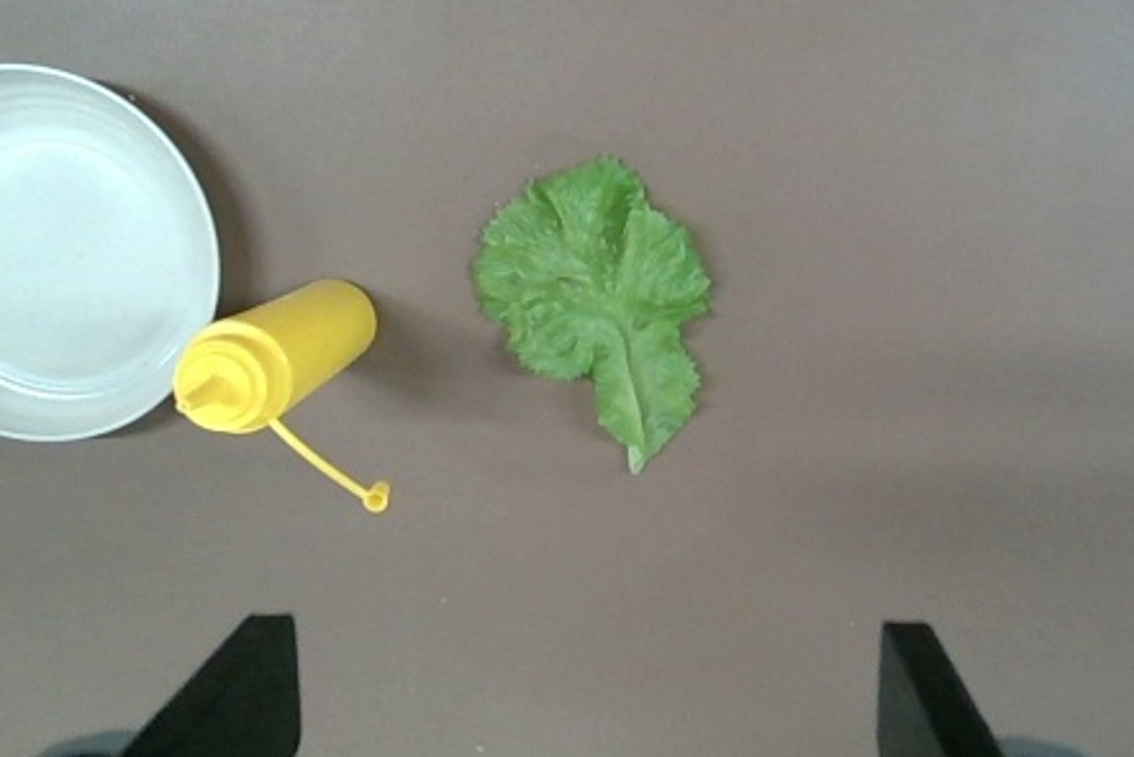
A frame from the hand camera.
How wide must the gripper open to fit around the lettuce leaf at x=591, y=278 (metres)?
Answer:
0.140 m
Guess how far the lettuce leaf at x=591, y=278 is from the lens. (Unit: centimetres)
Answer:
52.8 cm
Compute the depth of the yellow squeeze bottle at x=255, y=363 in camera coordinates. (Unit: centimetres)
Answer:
39.7 cm
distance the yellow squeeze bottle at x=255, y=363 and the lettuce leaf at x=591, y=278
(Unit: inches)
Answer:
7.3 in
